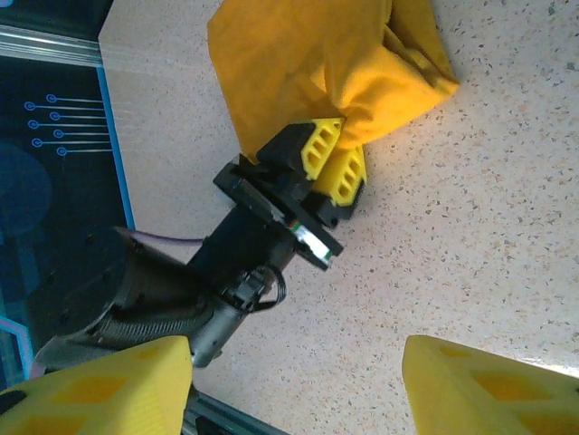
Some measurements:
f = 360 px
How much distance separates the camera from pixel x=152, y=390 in cm? Return JSON. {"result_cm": 7.0}
I'm checking: pixel x=310, y=401 further than 20 centimeters from the camera? Return JSON. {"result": true}
Next: pixel x=428, y=254 or pixel x=223, y=383, which is closer to the camera? Return JSON. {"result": "pixel x=428, y=254"}
Estimate the real-world distance between pixel x=492, y=373 and pixel x=403, y=201. I need it in cm. Return JSON. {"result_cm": 20.1}
